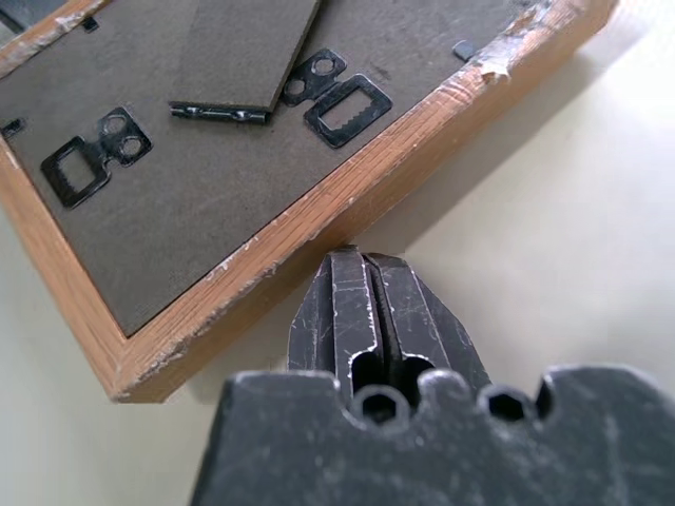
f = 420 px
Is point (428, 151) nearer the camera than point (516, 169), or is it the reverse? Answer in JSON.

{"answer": "point (428, 151)"}

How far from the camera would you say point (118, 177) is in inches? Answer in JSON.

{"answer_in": 4.5}

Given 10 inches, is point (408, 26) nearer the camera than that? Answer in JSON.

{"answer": true}

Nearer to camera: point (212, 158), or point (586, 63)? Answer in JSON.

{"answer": "point (212, 158)"}

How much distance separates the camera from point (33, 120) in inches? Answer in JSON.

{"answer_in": 5.2}

